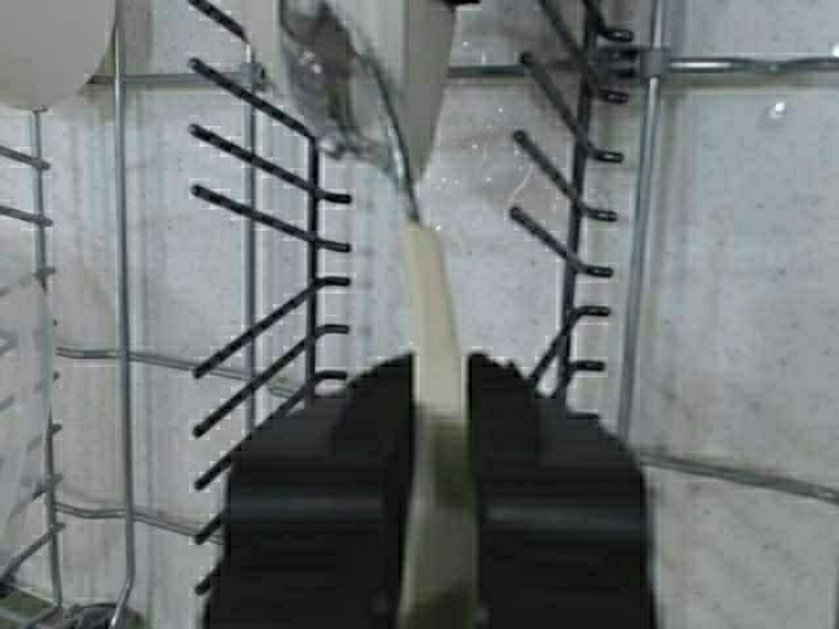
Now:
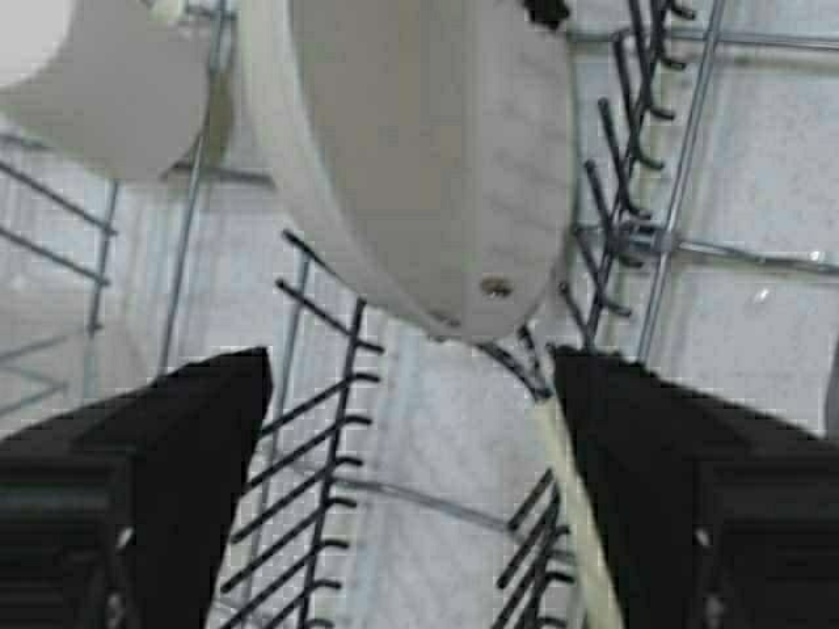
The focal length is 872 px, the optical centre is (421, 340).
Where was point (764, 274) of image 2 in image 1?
[780, 84]
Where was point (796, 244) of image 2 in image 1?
[813, 37]
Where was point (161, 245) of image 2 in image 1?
[102, 170]
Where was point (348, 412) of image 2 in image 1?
[321, 322]
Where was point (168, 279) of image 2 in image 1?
[116, 207]
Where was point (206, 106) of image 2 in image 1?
[112, 0]
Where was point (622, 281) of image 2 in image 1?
[607, 121]
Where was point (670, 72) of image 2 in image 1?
out of view
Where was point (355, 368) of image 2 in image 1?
[327, 273]
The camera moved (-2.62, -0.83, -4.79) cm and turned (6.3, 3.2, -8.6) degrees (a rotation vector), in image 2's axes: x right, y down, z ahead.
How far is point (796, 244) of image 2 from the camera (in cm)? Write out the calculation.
Match in image 1: (813, 37)
Lens distortion: small
With the camera's turn undone = (813, 37) rotated by (-6.3, -3.2, 8.6) degrees = (778, 201)
Parallax in y = 201 - 244 = -43 px
Pixels from centre = 201 - 340 = -139 px
Depth = (focal length · move down - pixels from centre · move ahead) / parallax = (872 · (-0.83) - (-139) · (-4.79)) / (-43) = (-723.76 - 665.81) / (-43) = -1389.57 / (-43) = 32.3 cm
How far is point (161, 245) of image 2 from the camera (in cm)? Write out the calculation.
Match in image 1: (102, 170)
Lens distortion: small
With the camera's turn undone = (102, 170) rotated by (-6.3, -3.2, 8.6) degrees = (74, 216)
Parallax in x = 74 - 161 = -87 px
Pixels from centre = 74 - 421 = -347 px
Depth = (focal length · move right - pixels from centre · move ahead) / parallax = (872 · (-2.62) - (-347) · (-4.79)) / (-87) = (-2284.64 - 1662.13) / (-87) = -3946.77 / (-87) = 45.4 cm
